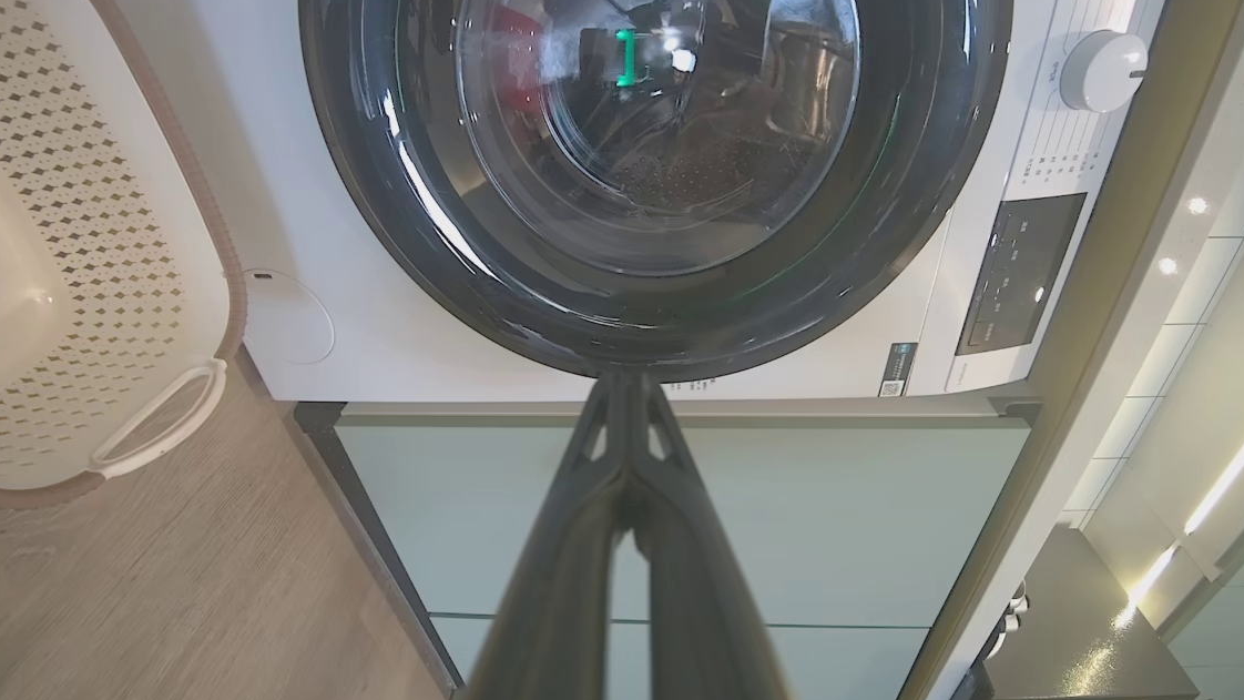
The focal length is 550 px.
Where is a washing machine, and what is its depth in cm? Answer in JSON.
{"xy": [731, 148], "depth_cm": 43.7}
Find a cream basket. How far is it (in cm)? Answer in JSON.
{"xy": [91, 288], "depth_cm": 40.5}
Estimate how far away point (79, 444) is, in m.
0.331
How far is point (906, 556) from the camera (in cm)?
68.7
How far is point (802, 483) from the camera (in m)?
0.617
